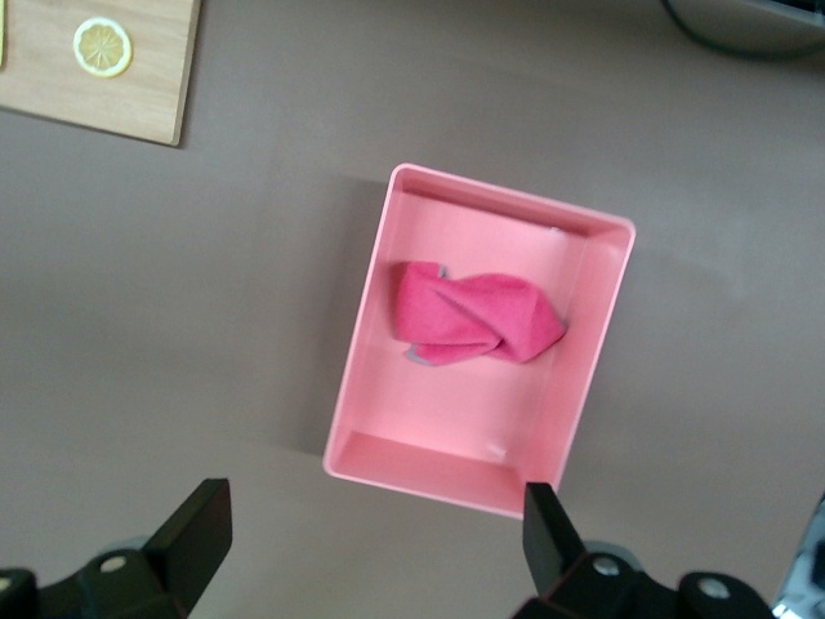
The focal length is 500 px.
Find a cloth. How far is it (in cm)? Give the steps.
Position in the image: (477, 316)
Opposite edges: (394, 308), (564, 334)
Apparent size = √((564 - 394)² + (334 - 308)²) = 172 px
Actual size ≈ 19.7 cm
Distance = focal length × actual size / apparent size = 500 × 19.7 / 172 = 57.3 cm
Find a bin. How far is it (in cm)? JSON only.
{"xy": [445, 468], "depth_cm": 57.2}
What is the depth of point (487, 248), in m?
0.578
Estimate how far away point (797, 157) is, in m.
0.563
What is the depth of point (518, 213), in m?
0.557
